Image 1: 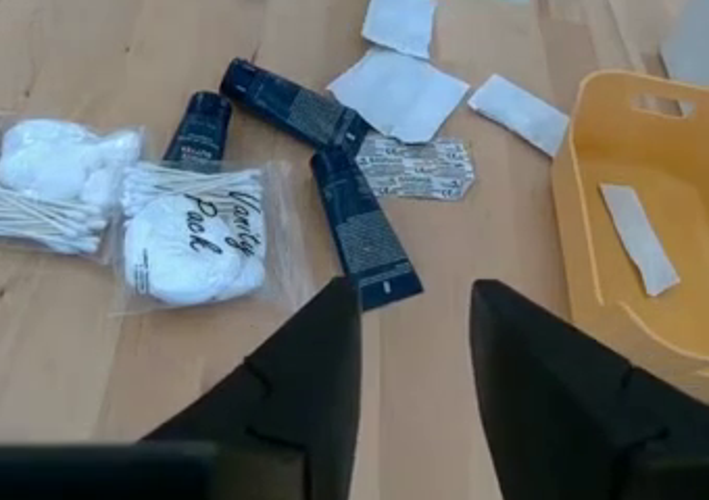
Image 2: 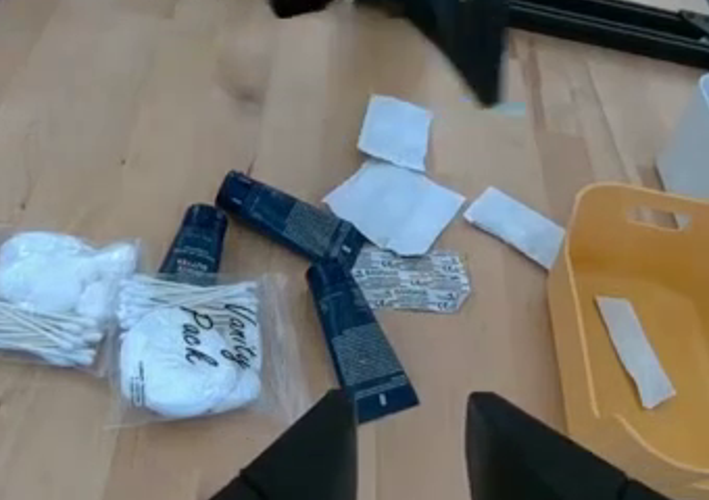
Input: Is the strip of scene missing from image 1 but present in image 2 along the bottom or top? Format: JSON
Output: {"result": "top"}
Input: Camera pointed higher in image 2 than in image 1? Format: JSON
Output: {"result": "yes"}
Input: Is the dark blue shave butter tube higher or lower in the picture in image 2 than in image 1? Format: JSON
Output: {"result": "lower"}
